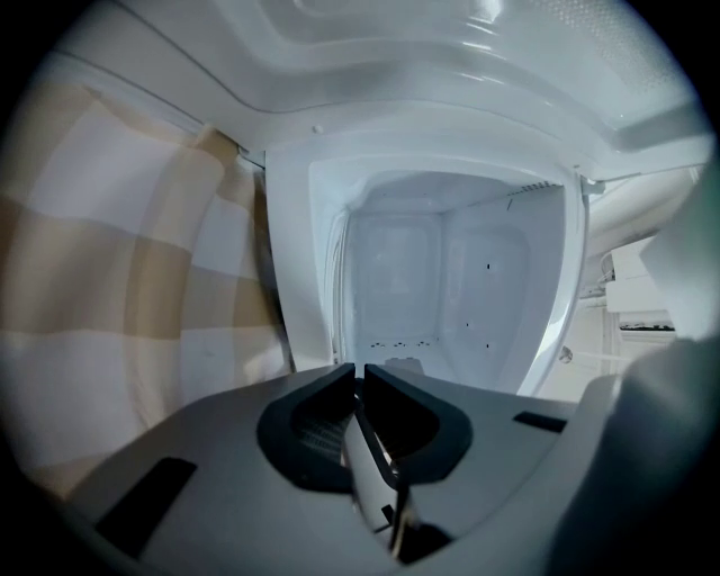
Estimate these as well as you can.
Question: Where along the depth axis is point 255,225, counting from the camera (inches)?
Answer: 3.7

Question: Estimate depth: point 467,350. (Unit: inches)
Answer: 9.7

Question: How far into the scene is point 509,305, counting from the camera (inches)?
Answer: 6.0

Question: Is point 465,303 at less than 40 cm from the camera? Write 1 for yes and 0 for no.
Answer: 1

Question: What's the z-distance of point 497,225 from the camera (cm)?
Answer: 15.6

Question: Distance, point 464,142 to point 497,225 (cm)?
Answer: 14.0

